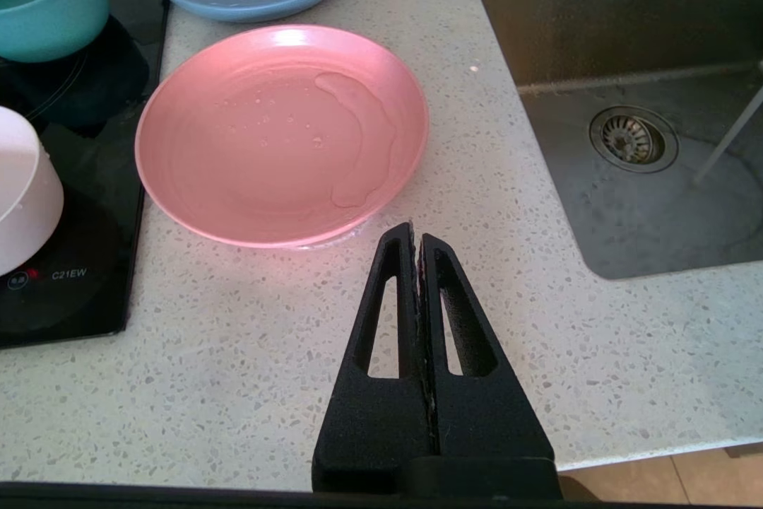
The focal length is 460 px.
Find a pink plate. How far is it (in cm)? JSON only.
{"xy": [282, 133], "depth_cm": 35.7}
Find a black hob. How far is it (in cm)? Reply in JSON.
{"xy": [56, 301], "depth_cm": 28.8}
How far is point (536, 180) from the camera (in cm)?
32.4
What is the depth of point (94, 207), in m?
0.324
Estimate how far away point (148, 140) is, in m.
0.324
